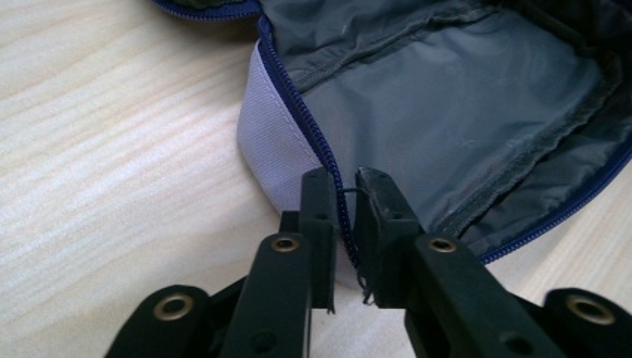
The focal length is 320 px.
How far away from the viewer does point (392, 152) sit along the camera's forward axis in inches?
5.74

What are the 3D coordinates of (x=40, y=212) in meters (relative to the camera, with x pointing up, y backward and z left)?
(-0.012, -0.113, 0.097)

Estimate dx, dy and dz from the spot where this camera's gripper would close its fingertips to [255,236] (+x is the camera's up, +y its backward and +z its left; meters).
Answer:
(-0.015, -0.014, 0.033)

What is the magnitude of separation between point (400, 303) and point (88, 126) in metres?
0.133

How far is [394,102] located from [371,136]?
28 mm

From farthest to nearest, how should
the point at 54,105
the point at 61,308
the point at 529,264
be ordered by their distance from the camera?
the point at 529,264
the point at 54,105
the point at 61,308

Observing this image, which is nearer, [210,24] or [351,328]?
[351,328]

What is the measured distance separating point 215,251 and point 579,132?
19.6 centimetres

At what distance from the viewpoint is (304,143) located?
96 millimetres

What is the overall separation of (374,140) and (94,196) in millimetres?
114

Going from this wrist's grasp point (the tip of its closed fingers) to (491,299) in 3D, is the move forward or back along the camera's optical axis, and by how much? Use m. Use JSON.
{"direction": "back", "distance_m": 0.058}

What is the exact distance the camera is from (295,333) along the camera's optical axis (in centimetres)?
5.0

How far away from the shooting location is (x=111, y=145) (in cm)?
12.8

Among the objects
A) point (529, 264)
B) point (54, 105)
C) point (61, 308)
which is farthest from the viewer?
point (529, 264)

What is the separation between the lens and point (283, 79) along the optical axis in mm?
94

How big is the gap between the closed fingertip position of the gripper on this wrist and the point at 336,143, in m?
0.033

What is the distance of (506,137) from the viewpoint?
0.547ft

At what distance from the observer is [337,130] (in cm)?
14.0

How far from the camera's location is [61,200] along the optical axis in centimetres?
11.6

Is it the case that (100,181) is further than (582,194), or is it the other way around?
(582,194)

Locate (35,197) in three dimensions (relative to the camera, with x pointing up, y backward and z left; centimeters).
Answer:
(-0.7, -11.4, 10.0)

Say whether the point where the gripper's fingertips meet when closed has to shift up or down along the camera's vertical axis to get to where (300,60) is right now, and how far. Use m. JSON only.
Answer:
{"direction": "up", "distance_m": 0.061}

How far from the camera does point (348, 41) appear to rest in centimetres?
16.2

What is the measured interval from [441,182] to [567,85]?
11.5 cm

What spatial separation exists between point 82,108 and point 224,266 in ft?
0.287

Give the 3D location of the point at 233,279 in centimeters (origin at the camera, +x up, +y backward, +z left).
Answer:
(-3.7, -11.9, 3.1)
